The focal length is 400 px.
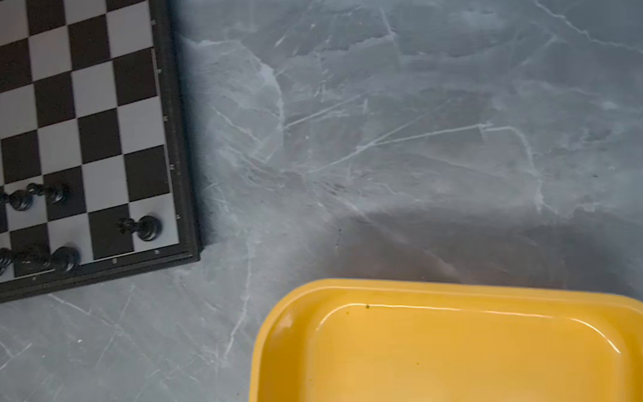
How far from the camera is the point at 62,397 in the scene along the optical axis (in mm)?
350

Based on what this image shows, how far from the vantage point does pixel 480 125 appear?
0.925 ft

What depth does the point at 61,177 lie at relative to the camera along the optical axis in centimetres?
35.1

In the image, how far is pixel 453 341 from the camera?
261mm

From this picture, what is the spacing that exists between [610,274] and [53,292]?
0.412 m

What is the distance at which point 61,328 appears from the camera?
35.9cm

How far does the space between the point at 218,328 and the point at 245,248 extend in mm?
62

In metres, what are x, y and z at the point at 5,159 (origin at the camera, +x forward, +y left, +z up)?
(0.369, 0.249, 0.028)

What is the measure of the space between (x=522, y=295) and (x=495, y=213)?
0.270ft

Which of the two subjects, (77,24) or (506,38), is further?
(77,24)

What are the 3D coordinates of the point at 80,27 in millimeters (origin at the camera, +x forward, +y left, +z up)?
(366, 187, 126)

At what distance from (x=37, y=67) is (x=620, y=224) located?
45.7cm

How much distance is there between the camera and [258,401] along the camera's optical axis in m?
0.235

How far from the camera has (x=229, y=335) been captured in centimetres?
31.5

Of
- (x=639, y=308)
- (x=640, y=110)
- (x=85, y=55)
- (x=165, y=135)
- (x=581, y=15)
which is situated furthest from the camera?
(x=85, y=55)

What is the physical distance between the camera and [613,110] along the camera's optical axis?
0.257 m

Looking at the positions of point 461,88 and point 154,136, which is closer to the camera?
point 461,88

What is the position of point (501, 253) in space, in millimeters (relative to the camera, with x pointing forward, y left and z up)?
(265, -127, -35)

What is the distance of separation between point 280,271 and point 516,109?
206 mm

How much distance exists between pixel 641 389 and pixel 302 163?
0.884 ft

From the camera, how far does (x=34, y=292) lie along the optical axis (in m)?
0.346

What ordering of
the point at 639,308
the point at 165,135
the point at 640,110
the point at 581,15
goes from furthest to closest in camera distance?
the point at 165,135, the point at 581,15, the point at 640,110, the point at 639,308

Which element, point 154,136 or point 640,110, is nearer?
point 640,110
